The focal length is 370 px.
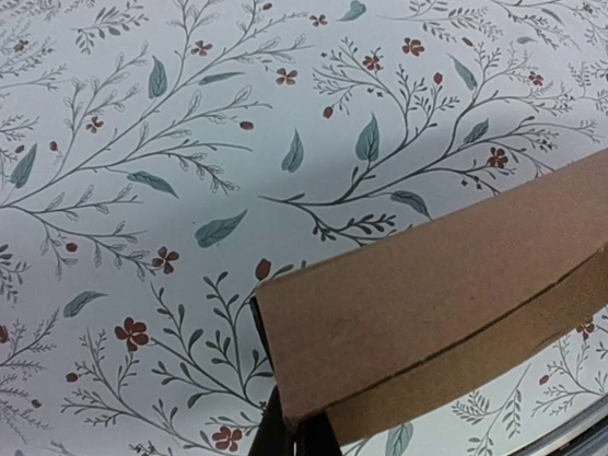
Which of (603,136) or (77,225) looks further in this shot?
(603,136)

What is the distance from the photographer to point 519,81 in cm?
23.2

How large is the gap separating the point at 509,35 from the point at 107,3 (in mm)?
323

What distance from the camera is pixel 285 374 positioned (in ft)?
0.255

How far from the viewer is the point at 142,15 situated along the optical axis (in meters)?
0.227

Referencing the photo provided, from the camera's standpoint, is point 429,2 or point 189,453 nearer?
point 189,453

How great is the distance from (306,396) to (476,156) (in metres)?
0.198

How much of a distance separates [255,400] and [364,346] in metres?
0.127

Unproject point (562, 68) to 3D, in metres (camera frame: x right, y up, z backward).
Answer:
(0.217, 0.129, -0.240)

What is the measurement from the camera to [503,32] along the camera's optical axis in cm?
24.1

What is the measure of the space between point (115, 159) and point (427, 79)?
207 mm

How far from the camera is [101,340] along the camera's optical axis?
0.184 meters

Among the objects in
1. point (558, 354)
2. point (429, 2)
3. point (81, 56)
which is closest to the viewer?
point (558, 354)

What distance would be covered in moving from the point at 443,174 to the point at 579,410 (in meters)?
0.192

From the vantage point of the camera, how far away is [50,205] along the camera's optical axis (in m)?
0.197

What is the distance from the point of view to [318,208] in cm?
20.5

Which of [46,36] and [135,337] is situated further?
[46,36]

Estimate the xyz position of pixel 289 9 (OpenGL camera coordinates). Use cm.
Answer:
(-1.0, 15.4, -23.2)

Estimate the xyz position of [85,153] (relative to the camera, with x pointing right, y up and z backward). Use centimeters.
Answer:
(-13.8, 4.6, -20.4)

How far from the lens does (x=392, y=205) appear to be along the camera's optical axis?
0.208 metres

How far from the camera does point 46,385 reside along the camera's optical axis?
17.5cm

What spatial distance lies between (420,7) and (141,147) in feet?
0.738

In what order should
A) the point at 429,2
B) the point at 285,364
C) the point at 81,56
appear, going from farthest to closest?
the point at 429,2 → the point at 81,56 → the point at 285,364
